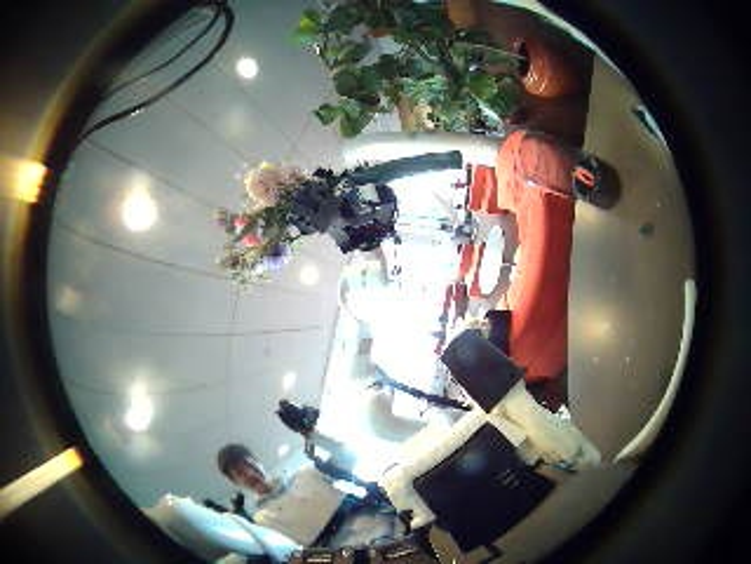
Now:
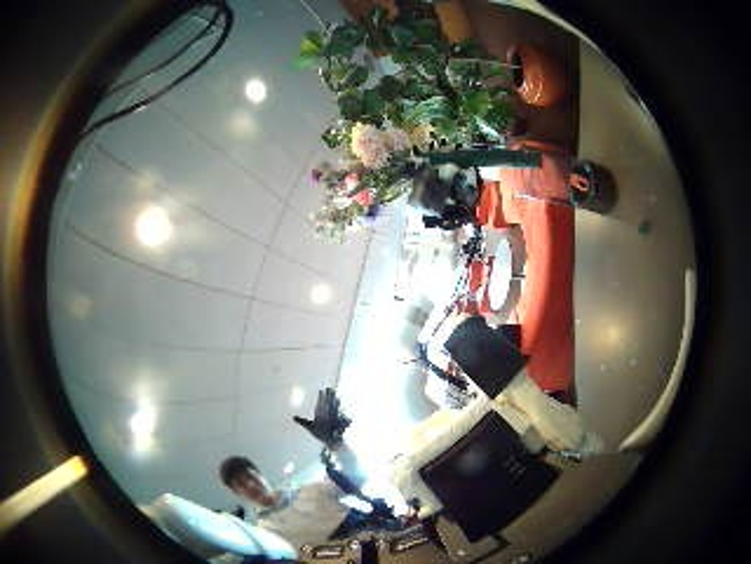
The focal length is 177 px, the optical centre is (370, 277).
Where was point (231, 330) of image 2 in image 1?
[220, 314]
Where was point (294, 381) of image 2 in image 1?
[285, 364]
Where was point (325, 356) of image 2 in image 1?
[314, 337]
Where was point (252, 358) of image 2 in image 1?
[242, 342]
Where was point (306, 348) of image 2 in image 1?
[296, 330]
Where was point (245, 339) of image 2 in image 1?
[235, 323]
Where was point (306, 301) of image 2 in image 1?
[294, 283]
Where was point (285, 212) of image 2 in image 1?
hidden
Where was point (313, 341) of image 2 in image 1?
[303, 323]
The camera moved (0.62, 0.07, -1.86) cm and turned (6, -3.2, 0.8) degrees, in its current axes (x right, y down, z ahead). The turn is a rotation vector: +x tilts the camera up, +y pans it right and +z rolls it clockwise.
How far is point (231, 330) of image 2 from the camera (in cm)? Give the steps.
Match in image 1: (220, 314)
Lens distortion: too large to triangulate
Estimated depth ≈ 135.5 cm
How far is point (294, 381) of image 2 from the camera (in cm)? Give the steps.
Match in image 1: (285, 364)
Lens distortion: too large to triangulate
Estimated depth ≈ 213.6 cm
